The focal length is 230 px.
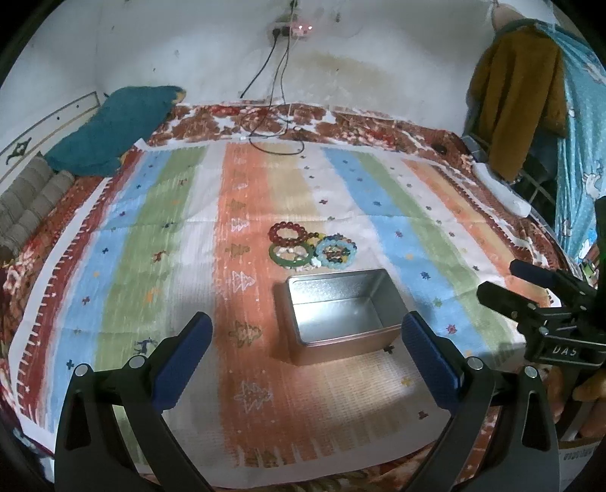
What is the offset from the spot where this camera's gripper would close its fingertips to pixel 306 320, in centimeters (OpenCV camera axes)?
(-0.1, 6.2, 17.7)

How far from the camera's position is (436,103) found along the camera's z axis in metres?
1.00

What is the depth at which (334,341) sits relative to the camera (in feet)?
0.76

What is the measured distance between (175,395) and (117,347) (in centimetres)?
26.0

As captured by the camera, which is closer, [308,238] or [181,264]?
[181,264]

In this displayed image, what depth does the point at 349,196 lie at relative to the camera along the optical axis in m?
0.56

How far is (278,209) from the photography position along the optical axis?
47.6 cm

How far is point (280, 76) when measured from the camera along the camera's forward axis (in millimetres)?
840

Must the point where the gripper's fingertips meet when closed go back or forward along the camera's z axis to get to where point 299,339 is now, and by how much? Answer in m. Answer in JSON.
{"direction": "forward", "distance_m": 0.094}

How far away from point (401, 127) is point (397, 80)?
26.9 cm

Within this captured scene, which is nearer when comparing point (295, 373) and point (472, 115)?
point (295, 373)

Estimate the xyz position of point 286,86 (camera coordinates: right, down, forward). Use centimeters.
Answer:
(-9.4, -75.3, 88.4)

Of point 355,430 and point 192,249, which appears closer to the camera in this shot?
point 355,430

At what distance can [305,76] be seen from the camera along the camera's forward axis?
860 millimetres

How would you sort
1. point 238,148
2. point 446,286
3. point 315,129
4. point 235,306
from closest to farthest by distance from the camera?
point 235,306 < point 446,286 < point 238,148 < point 315,129

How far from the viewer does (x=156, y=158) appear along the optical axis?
570 millimetres

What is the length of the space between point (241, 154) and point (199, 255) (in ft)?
1.31

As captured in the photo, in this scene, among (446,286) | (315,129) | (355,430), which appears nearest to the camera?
(355,430)

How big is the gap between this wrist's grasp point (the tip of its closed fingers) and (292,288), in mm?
162

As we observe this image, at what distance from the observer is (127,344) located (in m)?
0.22

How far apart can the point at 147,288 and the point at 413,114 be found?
1405 millimetres

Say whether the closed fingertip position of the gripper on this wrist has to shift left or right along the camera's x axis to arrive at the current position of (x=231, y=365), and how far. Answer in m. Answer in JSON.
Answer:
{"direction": "left", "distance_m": 0.089}

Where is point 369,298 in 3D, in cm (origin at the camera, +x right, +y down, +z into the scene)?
(9.5, 7.4, 34.2)

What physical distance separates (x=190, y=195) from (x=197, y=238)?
0.15 meters

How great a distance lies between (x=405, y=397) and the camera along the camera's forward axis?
0.23 metres

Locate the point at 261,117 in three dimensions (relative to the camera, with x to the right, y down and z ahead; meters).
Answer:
(-0.189, -0.547, 0.840)

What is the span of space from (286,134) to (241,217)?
0.51 metres
